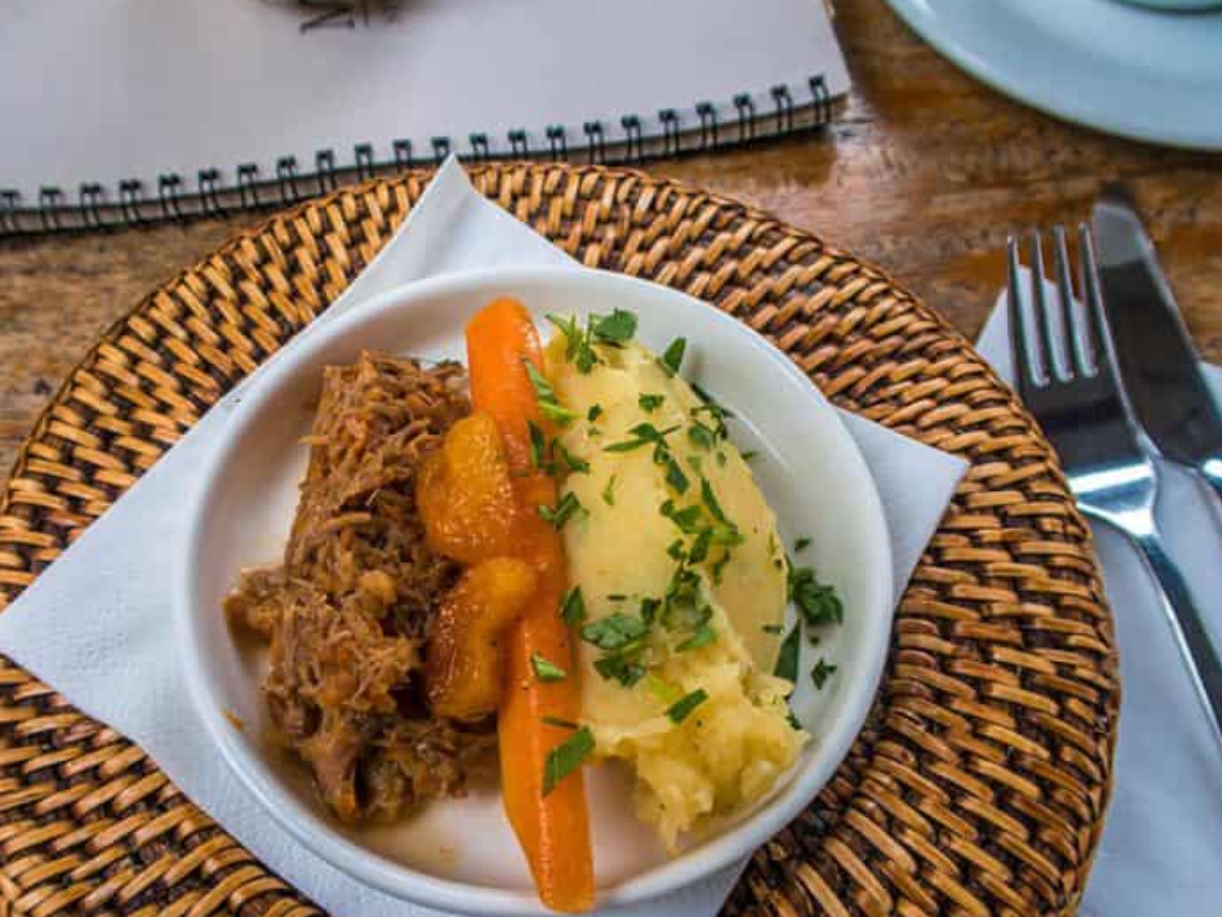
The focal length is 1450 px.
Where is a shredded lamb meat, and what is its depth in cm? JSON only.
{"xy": [362, 598], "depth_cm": 28.7}
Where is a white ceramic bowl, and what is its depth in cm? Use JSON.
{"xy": [474, 822], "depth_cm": 30.2}
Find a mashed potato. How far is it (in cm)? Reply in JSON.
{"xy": [671, 584], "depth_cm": 28.6}
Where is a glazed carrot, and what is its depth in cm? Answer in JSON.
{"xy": [536, 630], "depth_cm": 28.5}
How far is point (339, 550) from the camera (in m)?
0.292
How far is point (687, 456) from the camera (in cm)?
30.1
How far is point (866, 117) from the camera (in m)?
0.461
